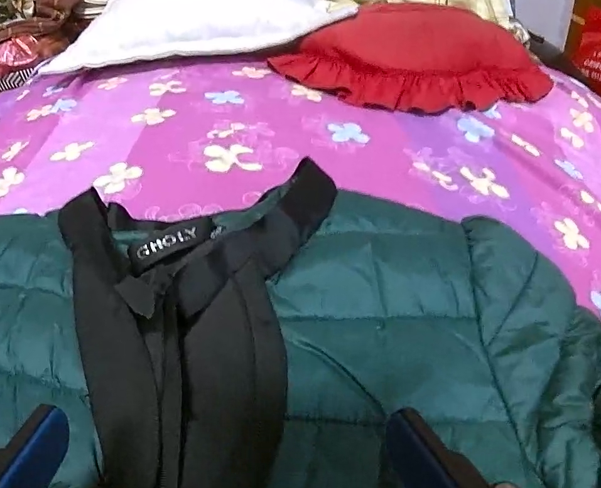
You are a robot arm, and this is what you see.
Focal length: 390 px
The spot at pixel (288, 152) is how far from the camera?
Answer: 31.4 cm
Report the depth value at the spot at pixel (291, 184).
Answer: 21.6 cm
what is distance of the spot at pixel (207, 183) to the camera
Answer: 28.2 cm
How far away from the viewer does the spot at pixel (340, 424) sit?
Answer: 14.6 cm
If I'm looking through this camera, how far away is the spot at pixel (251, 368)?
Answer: 15.6 cm
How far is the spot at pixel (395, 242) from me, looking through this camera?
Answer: 20.4 cm
